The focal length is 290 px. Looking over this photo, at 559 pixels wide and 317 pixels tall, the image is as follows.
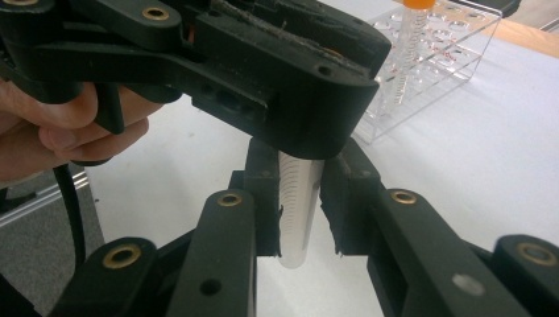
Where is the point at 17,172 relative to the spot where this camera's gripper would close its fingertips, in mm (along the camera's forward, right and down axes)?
(15, -125, 0)

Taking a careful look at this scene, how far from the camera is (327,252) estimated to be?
20.8 cm

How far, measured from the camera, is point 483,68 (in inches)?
12.96

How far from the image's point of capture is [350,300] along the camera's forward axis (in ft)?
0.61

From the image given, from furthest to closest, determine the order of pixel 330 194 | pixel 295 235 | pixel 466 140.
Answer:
pixel 466 140, pixel 295 235, pixel 330 194

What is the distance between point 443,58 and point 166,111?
12.49 inches

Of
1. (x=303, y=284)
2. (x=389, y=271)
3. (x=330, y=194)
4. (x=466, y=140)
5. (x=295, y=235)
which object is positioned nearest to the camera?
(x=389, y=271)

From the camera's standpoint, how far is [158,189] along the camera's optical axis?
0.844ft

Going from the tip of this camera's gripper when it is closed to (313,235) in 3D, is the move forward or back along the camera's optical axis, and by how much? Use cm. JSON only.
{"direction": "forward", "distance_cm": 10.5}

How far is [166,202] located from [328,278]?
0.15 metres

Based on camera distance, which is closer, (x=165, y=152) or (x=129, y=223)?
(x=129, y=223)

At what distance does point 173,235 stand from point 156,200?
4.2cm

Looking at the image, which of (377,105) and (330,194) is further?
(377,105)

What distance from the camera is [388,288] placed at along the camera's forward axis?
8.0 centimetres

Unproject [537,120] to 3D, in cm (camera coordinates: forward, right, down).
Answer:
(27.1, 24.5, -3.6)

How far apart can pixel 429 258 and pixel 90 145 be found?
131mm

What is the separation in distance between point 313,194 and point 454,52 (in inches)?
11.48

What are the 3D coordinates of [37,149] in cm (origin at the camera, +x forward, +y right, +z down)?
(12.3, -10.4, -0.4)

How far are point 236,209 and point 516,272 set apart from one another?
0.220 feet

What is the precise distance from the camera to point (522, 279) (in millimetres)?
62

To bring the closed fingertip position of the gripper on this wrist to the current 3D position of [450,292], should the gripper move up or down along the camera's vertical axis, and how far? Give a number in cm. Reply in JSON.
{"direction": "down", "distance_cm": 1.8}

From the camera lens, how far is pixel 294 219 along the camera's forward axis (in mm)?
119

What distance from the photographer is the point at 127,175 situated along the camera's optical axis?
10.69 inches

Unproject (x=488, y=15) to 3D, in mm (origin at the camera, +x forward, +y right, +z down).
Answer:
(269, 198, -135)

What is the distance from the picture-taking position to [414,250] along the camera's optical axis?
0.06 meters

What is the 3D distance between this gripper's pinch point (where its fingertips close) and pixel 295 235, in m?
0.03
